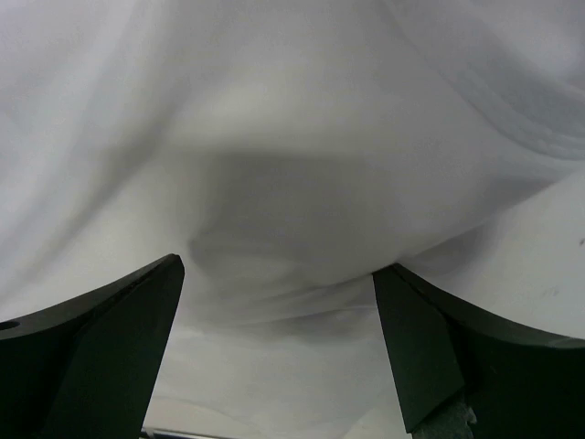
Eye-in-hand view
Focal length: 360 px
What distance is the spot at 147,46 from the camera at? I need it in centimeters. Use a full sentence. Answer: Looking through the camera, the spot at 147,46 is about 10.8 cm away.
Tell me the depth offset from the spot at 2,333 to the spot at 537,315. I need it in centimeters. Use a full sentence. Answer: The range offset of the spot at 537,315 beyond the spot at 2,333 is 8.5 cm.
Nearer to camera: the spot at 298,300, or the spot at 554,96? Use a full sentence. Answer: In the comparison between the spot at 298,300 and the spot at 554,96, the closer to the camera is the spot at 554,96.
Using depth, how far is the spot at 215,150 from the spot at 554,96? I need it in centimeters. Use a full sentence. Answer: The spot at 215,150 and the spot at 554,96 are 10.6 cm apart.
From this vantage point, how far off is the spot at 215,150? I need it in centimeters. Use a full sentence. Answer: By my estimate, the spot at 215,150 is 12.7 cm from the camera.
